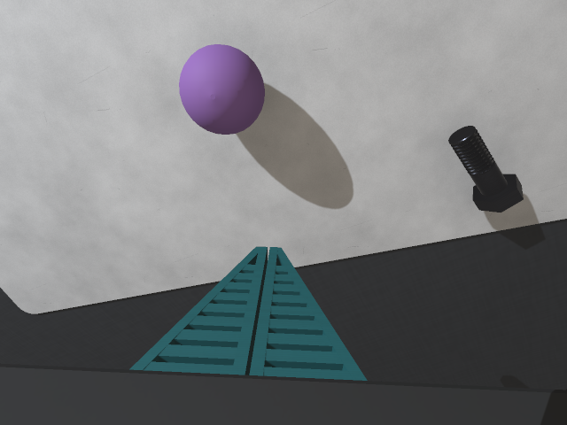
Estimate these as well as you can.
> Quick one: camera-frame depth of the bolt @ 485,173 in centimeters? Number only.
22.3
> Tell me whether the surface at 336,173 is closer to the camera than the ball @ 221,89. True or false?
False.
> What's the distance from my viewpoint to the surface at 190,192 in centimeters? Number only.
26.9
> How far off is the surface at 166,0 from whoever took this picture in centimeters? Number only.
20.1
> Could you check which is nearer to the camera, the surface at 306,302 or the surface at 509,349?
surface at 306,302
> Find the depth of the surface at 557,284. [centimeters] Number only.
30.6
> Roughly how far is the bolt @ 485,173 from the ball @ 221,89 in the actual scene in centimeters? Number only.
20.4
